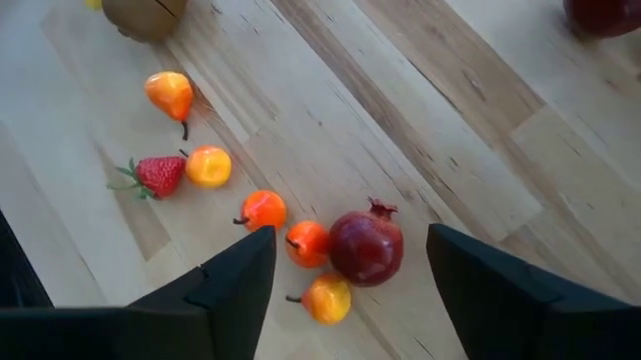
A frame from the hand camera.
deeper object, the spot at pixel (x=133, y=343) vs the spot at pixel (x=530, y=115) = the spot at pixel (x=530, y=115)
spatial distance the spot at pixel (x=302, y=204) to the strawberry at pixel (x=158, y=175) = 0.11 m
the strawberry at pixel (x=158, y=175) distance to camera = 0.24 m
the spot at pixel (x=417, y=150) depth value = 0.22 m
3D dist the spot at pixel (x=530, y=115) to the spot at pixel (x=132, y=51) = 0.31 m
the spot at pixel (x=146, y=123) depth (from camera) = 0.27 m
